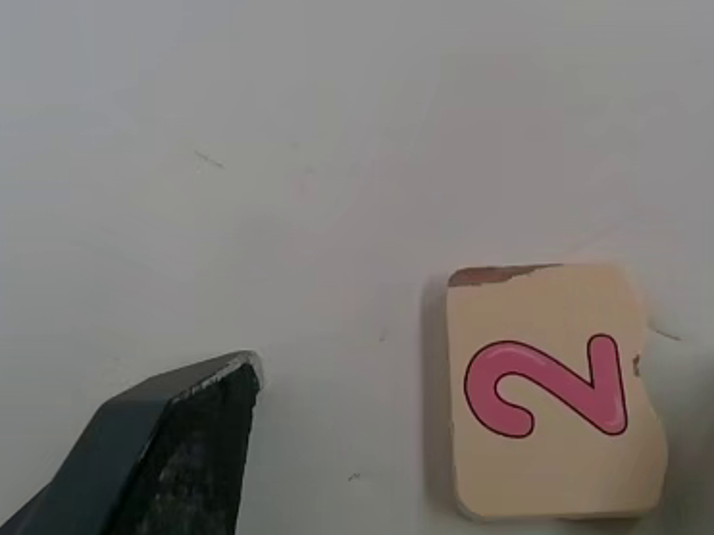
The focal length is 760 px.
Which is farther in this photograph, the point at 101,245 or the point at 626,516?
the point at 101,245

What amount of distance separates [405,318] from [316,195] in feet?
0.077

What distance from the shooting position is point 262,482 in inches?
3.73

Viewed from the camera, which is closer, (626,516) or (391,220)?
(626,516)

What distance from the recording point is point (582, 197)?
10.9cm

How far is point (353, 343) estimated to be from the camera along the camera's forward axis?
0.102 meters

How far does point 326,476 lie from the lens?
9.4 centimetres

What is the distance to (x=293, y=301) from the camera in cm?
10.5

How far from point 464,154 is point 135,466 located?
0.068 metres

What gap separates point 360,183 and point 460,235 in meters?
0.017

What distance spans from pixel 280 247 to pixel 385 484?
3.7 cm

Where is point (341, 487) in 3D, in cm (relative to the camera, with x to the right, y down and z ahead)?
(-0.2, 2.7, 9.3)

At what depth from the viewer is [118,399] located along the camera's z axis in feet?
0.255

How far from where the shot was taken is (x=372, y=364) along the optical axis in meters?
0.100

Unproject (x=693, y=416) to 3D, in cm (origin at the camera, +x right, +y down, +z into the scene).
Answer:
(4.3, 1.9, 9.3)

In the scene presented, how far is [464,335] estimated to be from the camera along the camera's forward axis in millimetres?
100

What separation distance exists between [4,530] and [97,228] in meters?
0.055

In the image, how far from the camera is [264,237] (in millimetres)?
110

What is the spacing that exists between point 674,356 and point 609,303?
0.44 inches

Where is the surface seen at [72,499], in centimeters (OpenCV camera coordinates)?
(-2.3, 1.9, 6.3)

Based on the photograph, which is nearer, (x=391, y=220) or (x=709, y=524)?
(x=709, y=524)
